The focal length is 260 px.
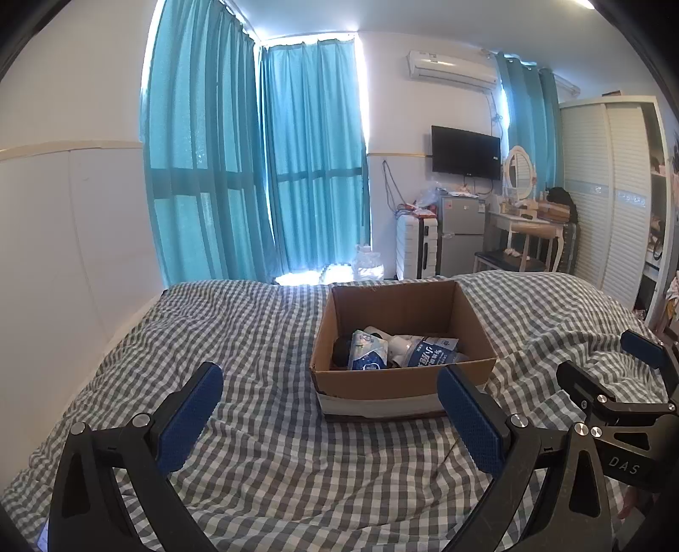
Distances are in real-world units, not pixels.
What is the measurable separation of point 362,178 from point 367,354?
7.388ft

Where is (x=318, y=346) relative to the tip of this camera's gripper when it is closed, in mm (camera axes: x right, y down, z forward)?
(-12, 34, 188)

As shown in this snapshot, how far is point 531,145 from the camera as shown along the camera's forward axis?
1.748 meters

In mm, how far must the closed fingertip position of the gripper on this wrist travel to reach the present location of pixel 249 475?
221

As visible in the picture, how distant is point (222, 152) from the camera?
133.9 cm

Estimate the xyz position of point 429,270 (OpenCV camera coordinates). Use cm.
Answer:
(81.5, -16.6, 201.5)

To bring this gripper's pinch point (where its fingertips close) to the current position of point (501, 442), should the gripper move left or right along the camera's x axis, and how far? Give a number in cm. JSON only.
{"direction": "right", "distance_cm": 5.1}

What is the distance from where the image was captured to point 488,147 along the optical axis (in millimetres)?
1855

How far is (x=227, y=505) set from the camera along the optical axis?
198 millimetres

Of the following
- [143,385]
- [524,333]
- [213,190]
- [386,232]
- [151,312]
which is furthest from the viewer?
[386,232]

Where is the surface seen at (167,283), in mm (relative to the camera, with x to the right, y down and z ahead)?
(-650, -27, 913)

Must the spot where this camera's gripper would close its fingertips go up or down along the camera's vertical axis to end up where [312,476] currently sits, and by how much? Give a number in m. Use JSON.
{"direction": "down", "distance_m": 0.182}

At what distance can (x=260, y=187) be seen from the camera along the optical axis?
7.075 feet

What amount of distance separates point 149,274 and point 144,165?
0.404m

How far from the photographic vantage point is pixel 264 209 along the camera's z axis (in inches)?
88.12

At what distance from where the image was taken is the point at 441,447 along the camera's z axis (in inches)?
10.35

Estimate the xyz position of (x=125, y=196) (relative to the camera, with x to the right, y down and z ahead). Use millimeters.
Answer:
(-646, -300, 604)

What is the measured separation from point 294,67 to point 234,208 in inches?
65.30

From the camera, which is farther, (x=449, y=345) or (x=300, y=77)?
(x=300, y=77)

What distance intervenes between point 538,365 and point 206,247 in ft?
4.514

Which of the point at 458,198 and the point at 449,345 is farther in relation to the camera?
the point at 458,198

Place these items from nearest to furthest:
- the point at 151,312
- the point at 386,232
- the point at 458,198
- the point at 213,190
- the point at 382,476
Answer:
the point at 382,476, the point at 151,312, the point at 213,190, the point at 458,198, the point at 386,232

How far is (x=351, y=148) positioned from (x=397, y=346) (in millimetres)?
2260

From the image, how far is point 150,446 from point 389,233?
2457mm

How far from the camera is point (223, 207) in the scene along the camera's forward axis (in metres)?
1.429

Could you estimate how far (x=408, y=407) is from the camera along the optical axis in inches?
11.46

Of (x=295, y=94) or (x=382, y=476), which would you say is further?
(x=295, y=94)
